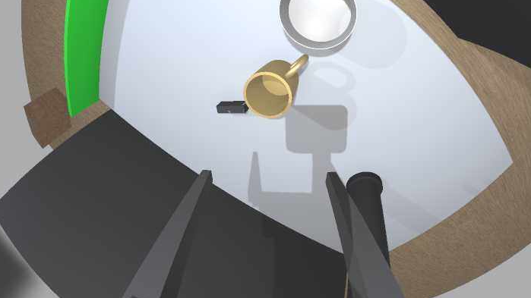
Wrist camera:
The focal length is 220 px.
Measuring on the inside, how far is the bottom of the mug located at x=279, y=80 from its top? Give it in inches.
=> 3.3 inches.
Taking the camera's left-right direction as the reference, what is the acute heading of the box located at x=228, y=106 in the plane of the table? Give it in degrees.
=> 7°.
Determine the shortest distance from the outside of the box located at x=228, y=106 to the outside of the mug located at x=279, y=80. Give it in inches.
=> 1.8 inches.
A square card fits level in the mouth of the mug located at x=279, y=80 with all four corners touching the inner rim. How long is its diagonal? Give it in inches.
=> 2.7 inches.
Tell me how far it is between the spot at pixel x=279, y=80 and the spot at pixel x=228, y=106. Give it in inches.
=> 4.6 inches.
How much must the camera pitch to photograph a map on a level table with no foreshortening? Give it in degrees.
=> 40°.
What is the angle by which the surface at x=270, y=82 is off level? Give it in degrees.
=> 0°.
